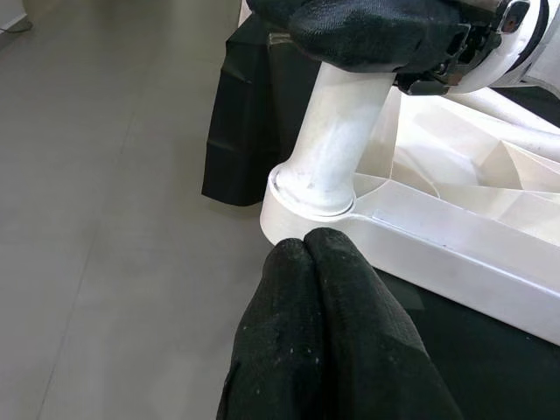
[request] If you measured from the camera, how much farther would the round socket @ [291, 220] be than the surface at [353, 23]?
[reply] Roughly 4.0 inches
[request] For this image, determine the depth of the surface at [253, 332].
[reply] Roughly 2.4 inches
[request] How far does the surface at [234, 175] lie from the point of view of this shot?
[reply] Roughly 37.0 inches
[request] Could you estimate how far the surface at [405, 295] is from the camera?
[reply] Roughly 9.4 inches
